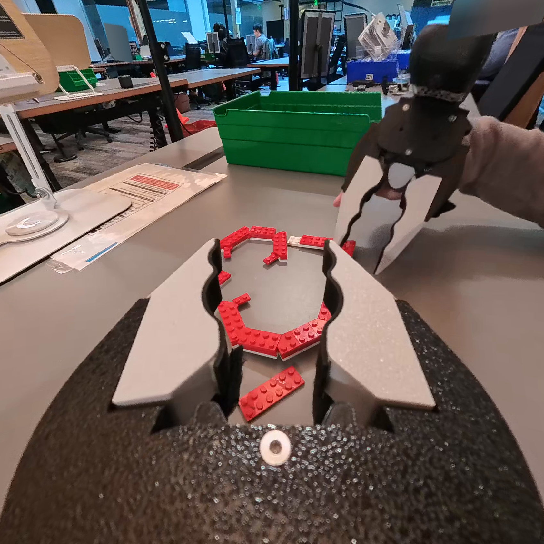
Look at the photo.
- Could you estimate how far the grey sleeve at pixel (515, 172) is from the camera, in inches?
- 10.4 in.
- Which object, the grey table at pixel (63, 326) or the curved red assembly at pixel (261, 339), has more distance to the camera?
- The grey table.
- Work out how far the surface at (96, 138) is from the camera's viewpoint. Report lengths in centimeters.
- 368.0 cm.
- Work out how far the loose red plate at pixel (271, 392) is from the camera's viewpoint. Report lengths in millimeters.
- 188 mm.
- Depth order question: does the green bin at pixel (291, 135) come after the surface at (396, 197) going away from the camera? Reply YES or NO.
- YES.
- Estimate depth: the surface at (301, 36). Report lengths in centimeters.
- 149.0 cm.
